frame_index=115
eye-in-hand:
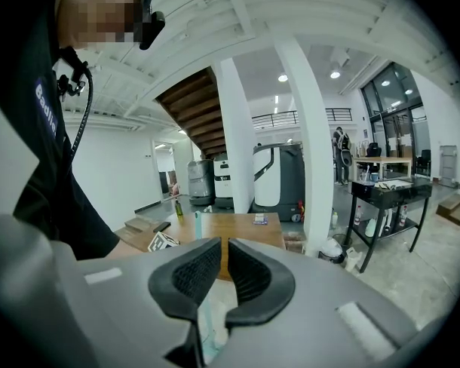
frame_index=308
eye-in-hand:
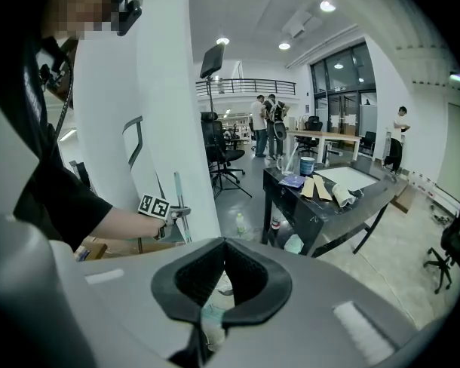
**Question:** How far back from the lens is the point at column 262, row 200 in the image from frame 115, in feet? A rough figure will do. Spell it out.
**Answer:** five feet

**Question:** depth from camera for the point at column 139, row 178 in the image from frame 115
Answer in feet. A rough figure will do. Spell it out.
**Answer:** nine feet

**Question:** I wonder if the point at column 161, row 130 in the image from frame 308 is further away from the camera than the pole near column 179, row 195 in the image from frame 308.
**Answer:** nope

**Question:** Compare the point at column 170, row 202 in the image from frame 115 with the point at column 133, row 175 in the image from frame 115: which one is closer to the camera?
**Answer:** the point at column 133, row 175 in the image from frame 115

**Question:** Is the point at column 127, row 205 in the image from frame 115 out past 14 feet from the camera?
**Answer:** nope

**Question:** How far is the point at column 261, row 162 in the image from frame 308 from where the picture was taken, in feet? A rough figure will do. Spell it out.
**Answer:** nine feet

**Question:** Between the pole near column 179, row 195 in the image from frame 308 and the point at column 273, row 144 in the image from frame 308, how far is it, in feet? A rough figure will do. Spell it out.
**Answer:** nine feet

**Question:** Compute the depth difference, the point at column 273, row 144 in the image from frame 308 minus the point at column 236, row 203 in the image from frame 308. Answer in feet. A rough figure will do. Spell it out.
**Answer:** four feet

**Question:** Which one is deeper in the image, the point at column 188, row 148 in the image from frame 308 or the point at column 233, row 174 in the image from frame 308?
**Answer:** the point at column 233, row 174 in the image from frame 308

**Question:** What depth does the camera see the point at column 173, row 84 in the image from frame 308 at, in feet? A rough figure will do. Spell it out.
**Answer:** one foot

